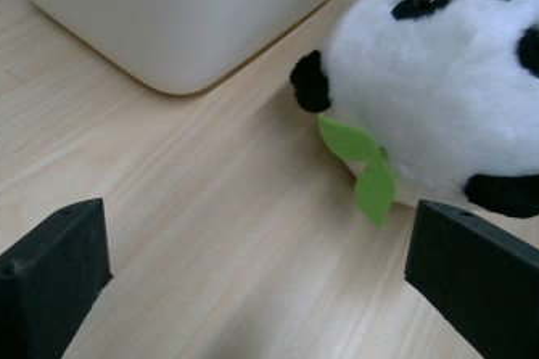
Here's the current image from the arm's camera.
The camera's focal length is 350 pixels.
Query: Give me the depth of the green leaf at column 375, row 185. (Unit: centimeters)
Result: Around 16.8 centimeters.
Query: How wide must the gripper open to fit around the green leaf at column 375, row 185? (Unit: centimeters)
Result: I'd put it at 2.0 centimeters.
